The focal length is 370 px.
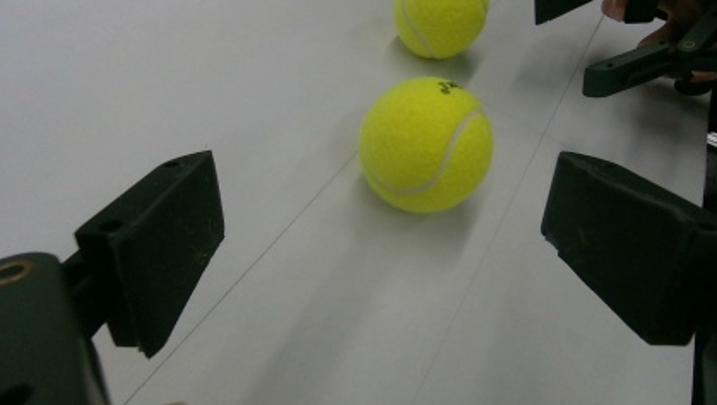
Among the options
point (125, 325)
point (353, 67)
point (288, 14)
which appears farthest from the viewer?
point (288, 14)

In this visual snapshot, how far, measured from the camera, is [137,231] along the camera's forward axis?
0.211ft

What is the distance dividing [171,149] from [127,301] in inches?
6.24

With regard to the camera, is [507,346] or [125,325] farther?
[507,346]

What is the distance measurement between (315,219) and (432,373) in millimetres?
90

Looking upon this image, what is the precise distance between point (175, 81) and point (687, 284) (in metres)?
0.257

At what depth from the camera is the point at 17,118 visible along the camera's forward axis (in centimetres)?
20.0

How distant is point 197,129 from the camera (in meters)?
0.213

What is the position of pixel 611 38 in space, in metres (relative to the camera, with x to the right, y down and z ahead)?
(0.242, -0.157, 0.350)

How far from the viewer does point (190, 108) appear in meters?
0.221

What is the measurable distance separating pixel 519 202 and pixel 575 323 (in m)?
0.072

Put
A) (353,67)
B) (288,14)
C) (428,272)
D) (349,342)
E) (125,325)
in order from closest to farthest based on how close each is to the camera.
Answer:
(125,325), (349,342), (428,272), (353,67), (288,14)

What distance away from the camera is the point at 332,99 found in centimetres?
24.4

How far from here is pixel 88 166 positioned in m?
0.189

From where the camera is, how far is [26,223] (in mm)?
168

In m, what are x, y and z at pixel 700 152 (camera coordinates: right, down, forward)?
(0.258, -0.037, 0.277)

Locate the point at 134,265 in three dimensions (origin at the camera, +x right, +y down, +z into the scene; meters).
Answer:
(-0.039, 0.011, 0.064)

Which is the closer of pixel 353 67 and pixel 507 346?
pixel 507 346

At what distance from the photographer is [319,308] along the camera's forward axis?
6.53 inches

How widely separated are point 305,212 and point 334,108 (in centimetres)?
8.2

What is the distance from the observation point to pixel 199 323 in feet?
0.507

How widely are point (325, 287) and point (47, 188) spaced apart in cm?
14.5

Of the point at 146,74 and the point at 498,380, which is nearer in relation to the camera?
the point at 498,380
